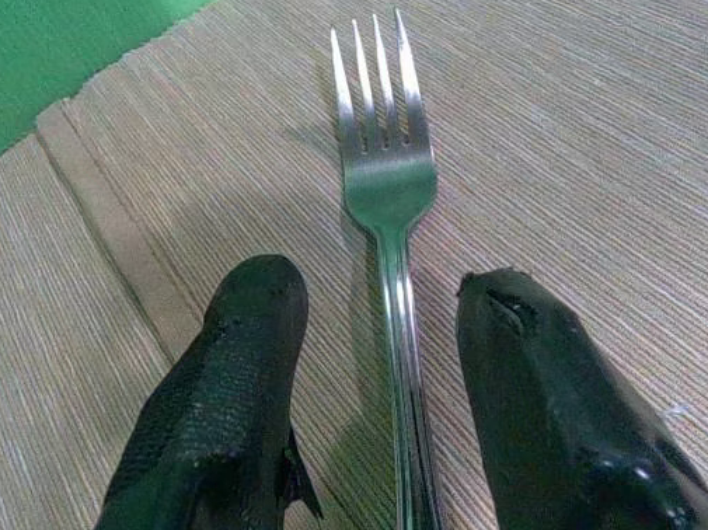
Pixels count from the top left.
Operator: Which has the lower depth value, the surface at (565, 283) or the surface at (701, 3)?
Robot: the surface at (565, 283)
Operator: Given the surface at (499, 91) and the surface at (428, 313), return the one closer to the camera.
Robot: the surface at (428, 313)
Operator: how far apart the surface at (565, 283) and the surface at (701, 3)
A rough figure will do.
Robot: ~103 mm
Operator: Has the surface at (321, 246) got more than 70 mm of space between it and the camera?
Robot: yep
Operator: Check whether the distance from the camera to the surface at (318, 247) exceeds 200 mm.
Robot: nope
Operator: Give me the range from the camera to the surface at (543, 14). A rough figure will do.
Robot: ~181 mm
